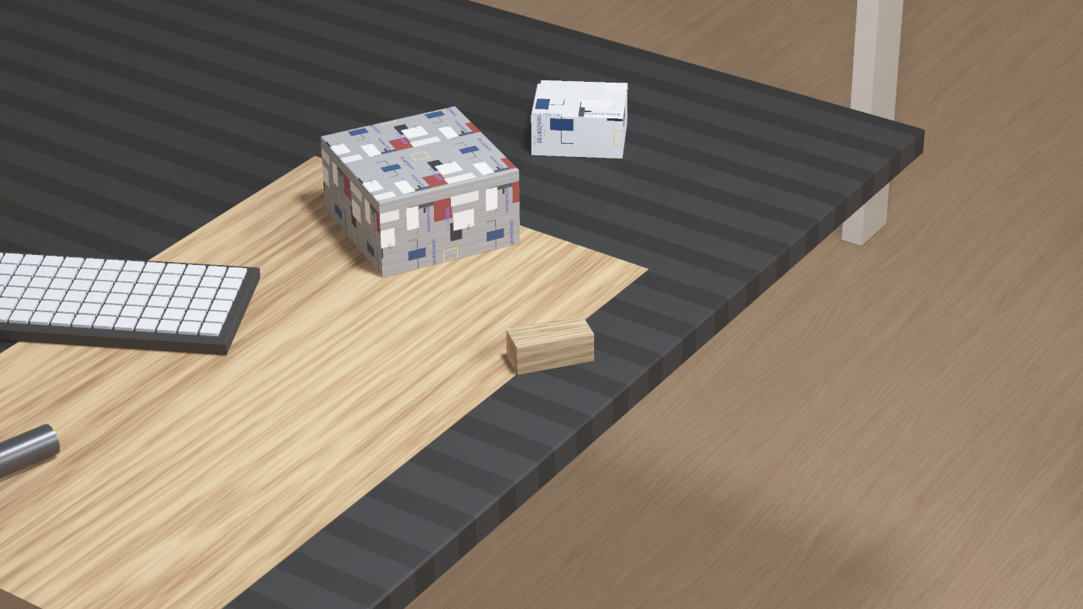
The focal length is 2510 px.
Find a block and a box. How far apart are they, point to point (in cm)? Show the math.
Block: at (550, 345), depth ≈ 214.7 cm
Box: at (420, 191), depth ≈ 226.6 cm
Gap across the image ≈ 18.0 cm
Depth gap = 226.6 - 214.7 = 11.9 cm
Total distance = √(gap across the image² + depth gap²) = √(18.0² + 11.9²) = 21.6 cm
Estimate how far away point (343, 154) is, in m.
2.327
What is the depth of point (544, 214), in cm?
238.9
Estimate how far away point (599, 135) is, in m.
2.470
